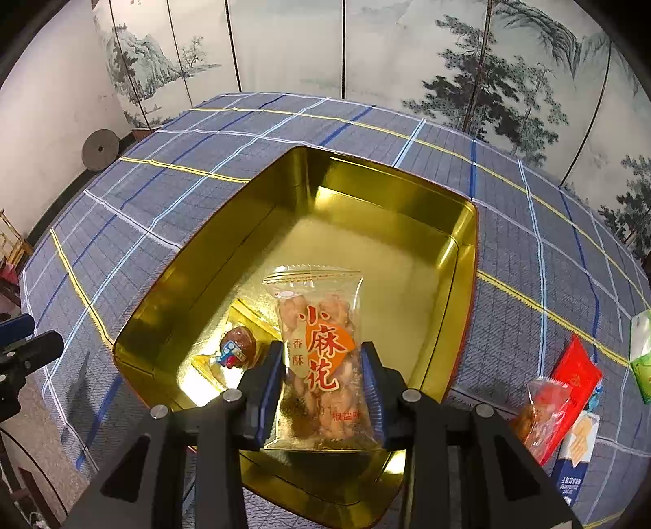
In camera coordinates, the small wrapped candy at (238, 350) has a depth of 13.8 cm.
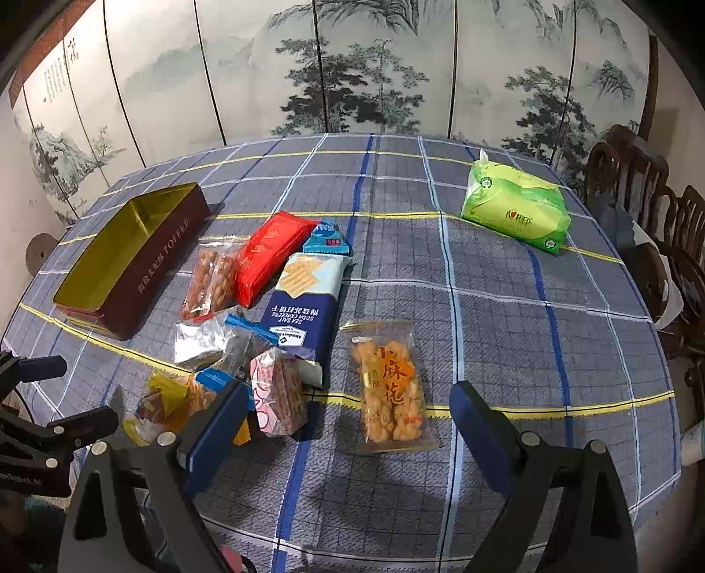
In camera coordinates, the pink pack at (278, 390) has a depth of 14.8 cm.
